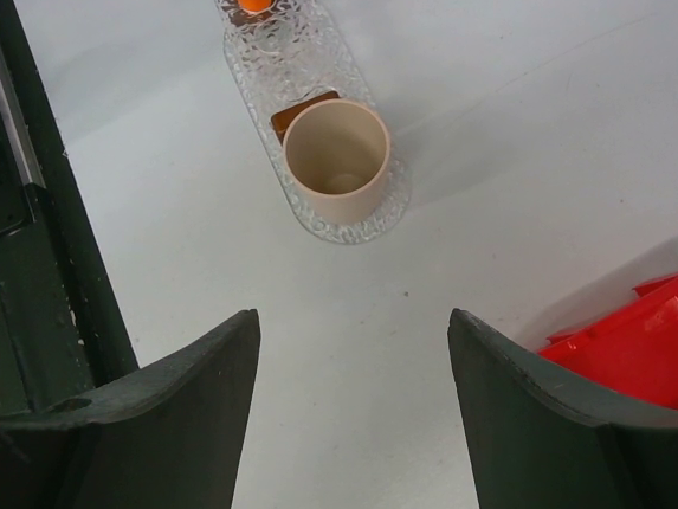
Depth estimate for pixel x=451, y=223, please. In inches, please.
16.8 inches.
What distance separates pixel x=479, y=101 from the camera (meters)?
0.452 meters.
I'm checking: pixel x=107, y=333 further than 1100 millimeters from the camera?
No.
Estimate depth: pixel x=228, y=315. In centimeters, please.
42.6 centimeters.
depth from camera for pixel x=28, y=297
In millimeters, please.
443 millimeters.
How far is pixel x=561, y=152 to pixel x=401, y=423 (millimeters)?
292 millimeters.
